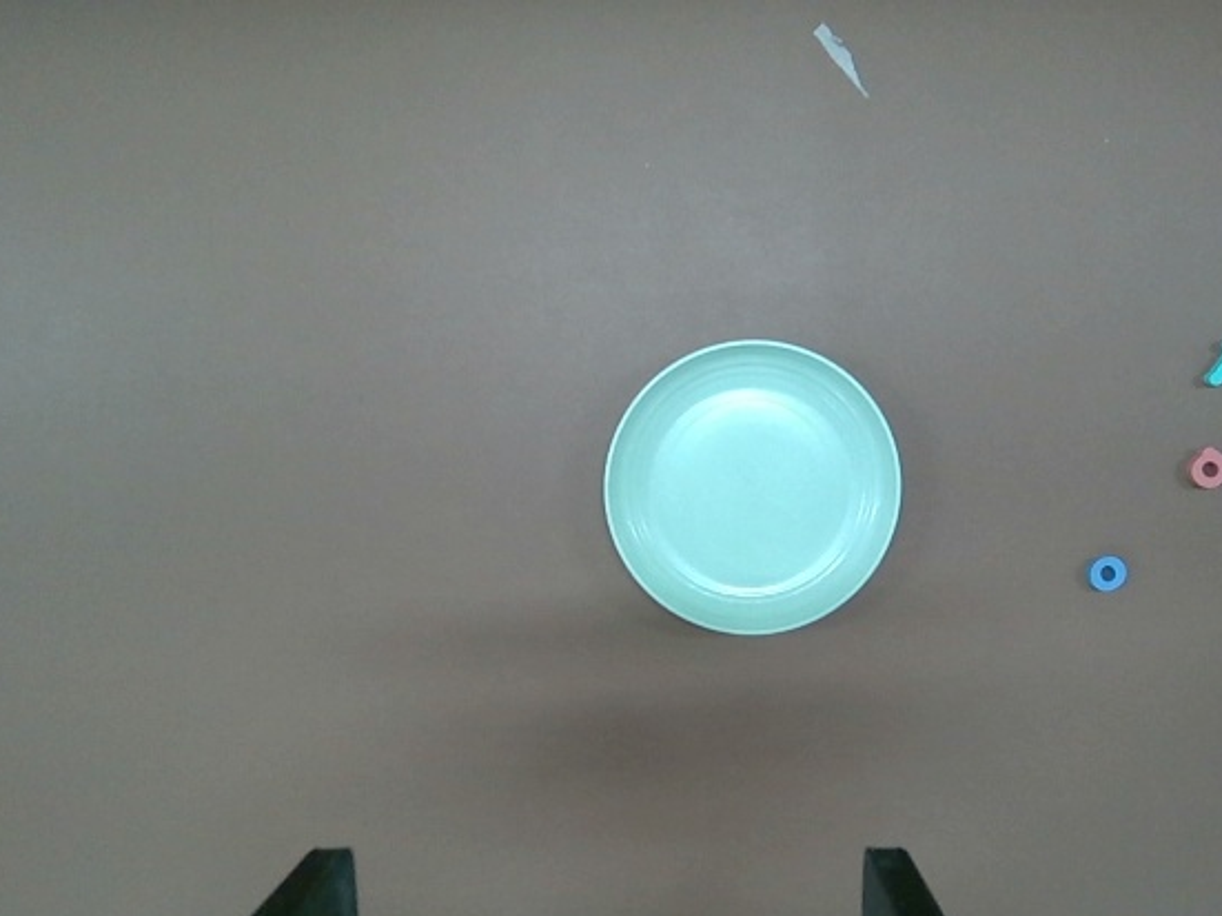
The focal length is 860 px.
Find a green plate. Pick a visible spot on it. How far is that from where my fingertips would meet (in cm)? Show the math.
Where the fingertips would meet: at (611, 867), depth ≈ 16.4 cm
Green plate: at (755, 460), depth ≈ 59.1 cm
Forward = object depth − fingertip depth = 59.1 − 16.4 = 42.7 cm
Right of the fingertips ≈ 7.2 cm
Down from the fingertips ≈ -11.8 cm
Total distance = √(forward² + right² + down²) = √(42.7² + 7.2² + (-11.8)²) = 44.9 cm
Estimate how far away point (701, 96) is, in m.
0.56
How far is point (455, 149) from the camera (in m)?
0.57
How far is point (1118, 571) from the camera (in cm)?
59.6
